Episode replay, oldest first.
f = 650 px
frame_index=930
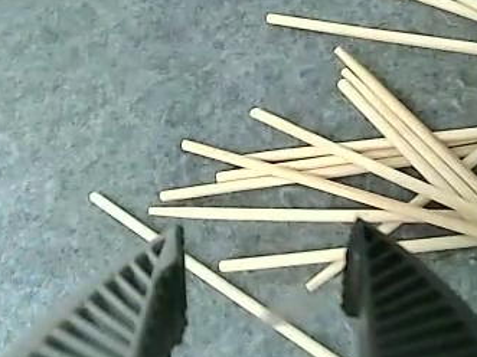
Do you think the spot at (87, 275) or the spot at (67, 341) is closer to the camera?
The spot at (67, 341).
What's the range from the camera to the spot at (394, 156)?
~30.7 cm.
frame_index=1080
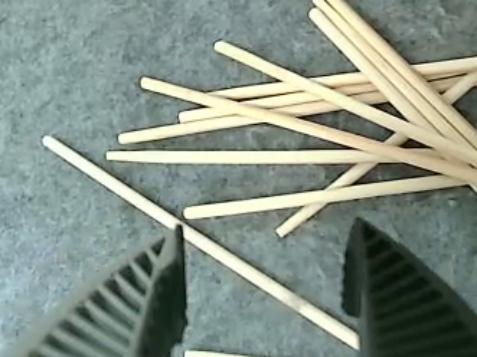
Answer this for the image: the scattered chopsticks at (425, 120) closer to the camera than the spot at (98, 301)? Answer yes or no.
No.
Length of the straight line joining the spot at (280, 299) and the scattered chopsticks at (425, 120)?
~9.7 cm.
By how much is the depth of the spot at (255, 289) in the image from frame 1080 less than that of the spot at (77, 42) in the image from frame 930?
10.9 cm.
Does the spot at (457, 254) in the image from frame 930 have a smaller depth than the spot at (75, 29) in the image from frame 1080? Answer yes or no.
Yes.
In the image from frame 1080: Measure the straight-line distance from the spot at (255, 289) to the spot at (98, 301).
~18.1 cm.
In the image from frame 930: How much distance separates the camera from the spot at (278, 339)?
~30.2 cm.
